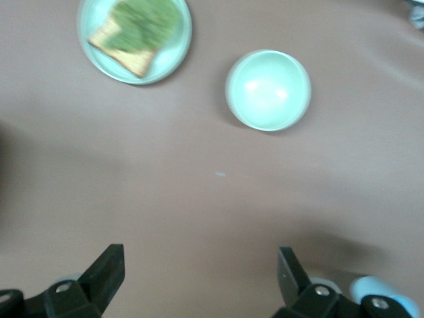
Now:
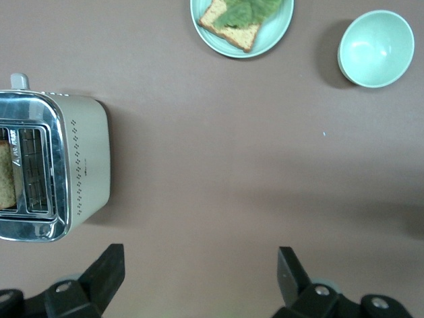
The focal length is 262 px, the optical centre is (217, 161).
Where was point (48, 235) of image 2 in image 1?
out of view
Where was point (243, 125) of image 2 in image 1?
[132, 154]
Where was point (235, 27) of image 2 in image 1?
[125, 51]
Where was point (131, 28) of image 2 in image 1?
[20, 38]
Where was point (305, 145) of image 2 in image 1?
[198, 183]
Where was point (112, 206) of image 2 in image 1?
out of view
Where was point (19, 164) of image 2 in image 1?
out of view
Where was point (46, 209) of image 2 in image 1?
out of view
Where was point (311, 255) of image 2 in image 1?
[198, 305]
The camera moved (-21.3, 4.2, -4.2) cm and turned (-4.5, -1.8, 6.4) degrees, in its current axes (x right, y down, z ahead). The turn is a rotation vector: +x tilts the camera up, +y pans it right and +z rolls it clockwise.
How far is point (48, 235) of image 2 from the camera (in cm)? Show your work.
In image 1: out of view, so can't triangulate
Estimated depth: about 43.9 cm
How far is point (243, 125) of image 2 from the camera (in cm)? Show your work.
In image 1: (132, 154)
Lens distortion: small
Corrected for the turn = (132, 154) rotated by (4.5, 1.8, -6.4) degrees = (139, 143)
Disparity in x = 139 - 243 = -104 px
Pixels from centre = 139 - 217 = -78 px
Depth = (focal length * move right - pixels from centre * move ahead) / disparity = (262 * (-21.3) - (-78) * (-4.2)) / (-104) = (-5580.6 - 327.6) / (-104) = -5908.2 / (-104) = 56.8 cm
